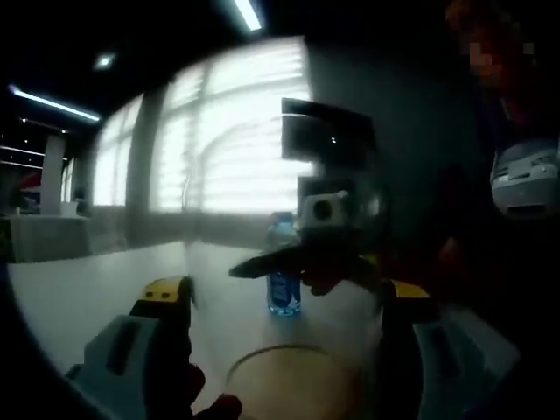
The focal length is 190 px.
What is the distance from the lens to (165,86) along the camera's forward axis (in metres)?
1.820

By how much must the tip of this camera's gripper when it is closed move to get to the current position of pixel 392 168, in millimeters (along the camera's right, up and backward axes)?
(752, 290, -1001)

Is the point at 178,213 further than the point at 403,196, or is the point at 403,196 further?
the point at 178,213

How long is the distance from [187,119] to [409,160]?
212.8cm

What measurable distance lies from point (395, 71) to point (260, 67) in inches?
52.18

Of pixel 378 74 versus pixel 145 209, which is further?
pixel 145 209

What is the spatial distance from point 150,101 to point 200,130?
4.543ft

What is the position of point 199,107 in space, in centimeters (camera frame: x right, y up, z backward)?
(-91.1, 102.3, -164.6)

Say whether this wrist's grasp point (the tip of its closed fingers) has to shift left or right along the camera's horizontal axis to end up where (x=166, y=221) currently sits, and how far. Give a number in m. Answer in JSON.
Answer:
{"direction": "left", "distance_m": 1.228}

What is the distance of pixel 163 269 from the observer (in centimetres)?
53.0

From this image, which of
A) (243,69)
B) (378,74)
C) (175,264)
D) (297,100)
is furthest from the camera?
(243,69)

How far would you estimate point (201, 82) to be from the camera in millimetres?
1676

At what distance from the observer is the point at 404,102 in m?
1.114

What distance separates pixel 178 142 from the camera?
65.90 inches

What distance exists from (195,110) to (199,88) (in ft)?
1.057

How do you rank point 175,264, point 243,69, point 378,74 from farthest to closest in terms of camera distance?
point 243,69 > point 378,74 > point 175,264

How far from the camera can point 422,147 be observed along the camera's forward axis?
3.505 feet

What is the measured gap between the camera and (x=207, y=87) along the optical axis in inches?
64.86

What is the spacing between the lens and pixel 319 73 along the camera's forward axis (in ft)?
4.473

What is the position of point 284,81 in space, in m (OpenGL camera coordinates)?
(-0.002, 1.119, -1.456)

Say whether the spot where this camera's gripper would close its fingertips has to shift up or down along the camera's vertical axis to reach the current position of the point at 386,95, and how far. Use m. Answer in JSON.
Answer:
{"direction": "up", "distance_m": 0.925}

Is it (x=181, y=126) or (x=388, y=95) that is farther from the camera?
(x=181, y=126)

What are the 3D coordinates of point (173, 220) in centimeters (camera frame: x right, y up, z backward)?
(-112.2, -17.4, -162.5)

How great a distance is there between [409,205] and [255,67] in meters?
1.898

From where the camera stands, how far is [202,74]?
1.687 m

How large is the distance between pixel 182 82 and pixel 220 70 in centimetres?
60.6

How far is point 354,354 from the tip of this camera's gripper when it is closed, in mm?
209
